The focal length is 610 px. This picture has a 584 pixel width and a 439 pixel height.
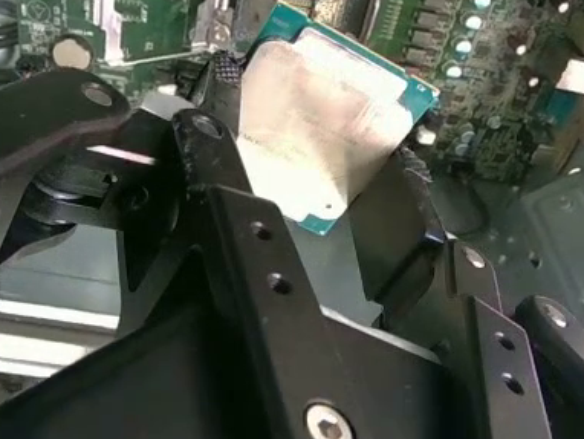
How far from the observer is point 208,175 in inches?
3.84

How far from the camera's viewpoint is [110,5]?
0.841 feet

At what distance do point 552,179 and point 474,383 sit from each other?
27.9 centimetres

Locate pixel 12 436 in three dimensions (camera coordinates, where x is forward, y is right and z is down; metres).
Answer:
(0.056, -0.025, 0.020)

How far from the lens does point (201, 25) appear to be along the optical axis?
1.007 ft

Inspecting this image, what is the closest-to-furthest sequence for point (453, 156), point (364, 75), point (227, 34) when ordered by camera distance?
point (364, 75)
point (227, 34)
point (453, 156)

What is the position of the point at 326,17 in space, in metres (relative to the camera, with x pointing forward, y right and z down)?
(0.305, 0.018, -0.104)

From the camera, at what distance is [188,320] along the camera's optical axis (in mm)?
77

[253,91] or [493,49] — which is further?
[493,49]

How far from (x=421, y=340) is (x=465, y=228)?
0.25m

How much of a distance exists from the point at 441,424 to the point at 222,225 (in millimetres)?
39

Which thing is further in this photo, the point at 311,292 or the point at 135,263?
the point at 135,263

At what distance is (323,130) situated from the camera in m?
0.14

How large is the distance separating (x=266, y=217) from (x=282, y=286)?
0.54 inches

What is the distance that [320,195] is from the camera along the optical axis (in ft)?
0.52

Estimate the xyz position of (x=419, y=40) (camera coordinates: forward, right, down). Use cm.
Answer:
(31.4, 6.7, -9.4)

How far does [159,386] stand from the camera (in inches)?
2.64

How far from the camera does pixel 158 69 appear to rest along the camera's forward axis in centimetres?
32.8

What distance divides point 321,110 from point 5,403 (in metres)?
0.10

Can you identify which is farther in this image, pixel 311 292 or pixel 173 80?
pixel 173 80

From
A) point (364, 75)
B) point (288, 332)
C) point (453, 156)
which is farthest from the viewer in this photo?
point (453, 156)

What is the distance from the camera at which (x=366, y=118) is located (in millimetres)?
143
